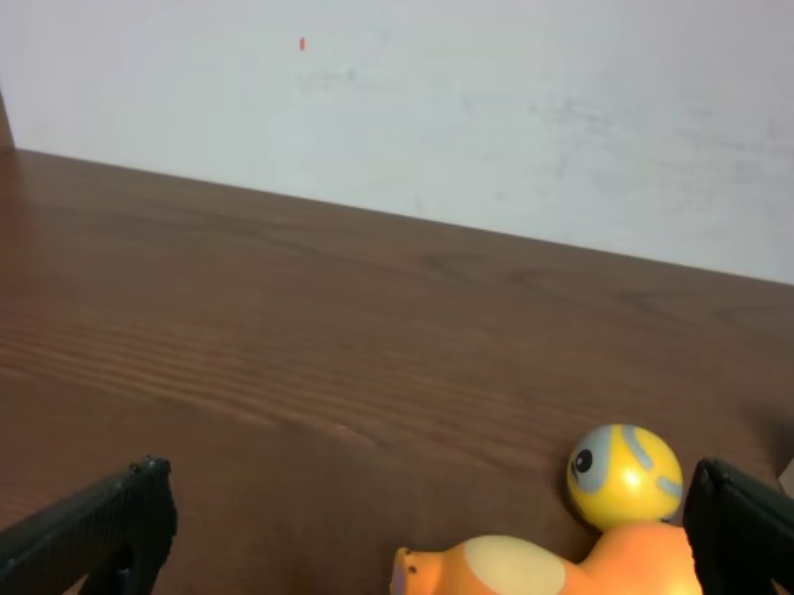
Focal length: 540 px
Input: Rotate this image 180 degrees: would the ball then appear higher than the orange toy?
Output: No.
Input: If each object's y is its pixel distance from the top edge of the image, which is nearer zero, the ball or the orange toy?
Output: The ball.
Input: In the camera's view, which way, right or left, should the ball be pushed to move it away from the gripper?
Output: Right.
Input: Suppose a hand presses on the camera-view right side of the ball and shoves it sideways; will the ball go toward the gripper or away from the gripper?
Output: Toward the gripper.
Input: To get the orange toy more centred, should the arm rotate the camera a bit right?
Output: Yes.
